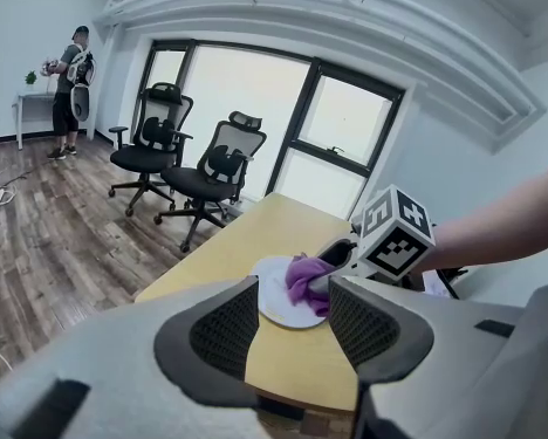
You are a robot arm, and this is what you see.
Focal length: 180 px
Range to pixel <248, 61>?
I'd say 1.519 meters.
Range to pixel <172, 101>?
I'd say 1.371 meters.
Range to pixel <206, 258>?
I'd say 0.332 meters.
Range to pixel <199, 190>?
I'd say 1.161 meters.
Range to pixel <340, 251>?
I'd say 0.295 meters.
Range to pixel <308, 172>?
I'd say 1.818 meters.
